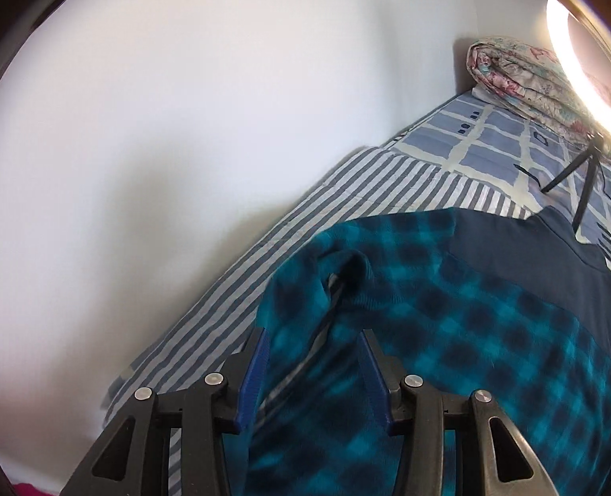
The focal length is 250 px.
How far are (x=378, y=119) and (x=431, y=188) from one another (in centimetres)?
29.2

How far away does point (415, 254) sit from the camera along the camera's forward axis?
25.4 cm

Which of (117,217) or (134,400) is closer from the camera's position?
(134,400)

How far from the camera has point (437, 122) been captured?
45.8 centimetres

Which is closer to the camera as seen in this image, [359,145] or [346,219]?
[346,219]

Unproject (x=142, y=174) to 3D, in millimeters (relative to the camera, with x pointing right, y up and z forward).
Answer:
(-229, 109, 282)

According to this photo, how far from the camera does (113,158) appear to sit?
0.785 ft

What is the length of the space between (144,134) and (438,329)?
0.423m

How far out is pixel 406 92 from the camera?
52.3 cm

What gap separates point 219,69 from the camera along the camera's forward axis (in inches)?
10.94

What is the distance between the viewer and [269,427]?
183 mm

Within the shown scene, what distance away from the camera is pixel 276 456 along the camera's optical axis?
0.162m

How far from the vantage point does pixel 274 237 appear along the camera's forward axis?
32.1 cm

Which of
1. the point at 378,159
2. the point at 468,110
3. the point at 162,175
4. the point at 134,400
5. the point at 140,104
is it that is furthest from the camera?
the point at 468,110

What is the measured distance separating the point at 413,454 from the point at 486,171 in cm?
42.4

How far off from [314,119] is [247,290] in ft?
1.101

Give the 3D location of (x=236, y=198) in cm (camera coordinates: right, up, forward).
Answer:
(-11.3, 8.1, 38.7)

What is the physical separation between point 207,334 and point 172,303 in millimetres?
107

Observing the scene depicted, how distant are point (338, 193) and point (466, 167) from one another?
8.74 inches

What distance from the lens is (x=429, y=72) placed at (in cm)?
55.0

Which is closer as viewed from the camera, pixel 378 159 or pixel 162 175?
pixel 162 175

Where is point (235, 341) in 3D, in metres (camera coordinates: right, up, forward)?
(-0.076, -0.100, 0.245)

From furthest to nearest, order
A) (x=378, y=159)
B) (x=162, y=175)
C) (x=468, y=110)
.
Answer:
1. (x=468, y=110)
2. (x=378, y=159)
3. (x=162, y=175)
